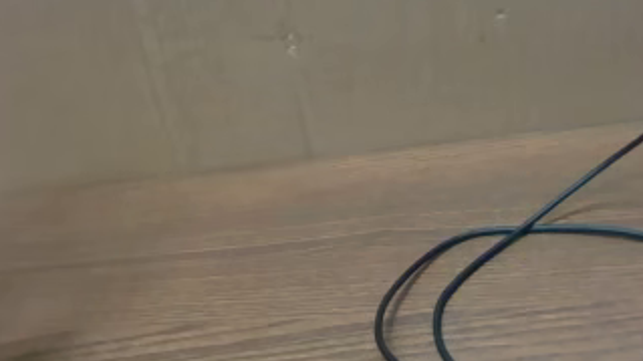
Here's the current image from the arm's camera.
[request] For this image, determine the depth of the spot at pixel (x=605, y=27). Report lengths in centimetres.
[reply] About 55.4 centimetres
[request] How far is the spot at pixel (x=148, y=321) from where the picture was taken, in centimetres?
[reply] About 46.4 centimetres
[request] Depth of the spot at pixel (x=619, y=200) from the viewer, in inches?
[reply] About 18.5 inches
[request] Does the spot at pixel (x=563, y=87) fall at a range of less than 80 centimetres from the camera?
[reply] Yes
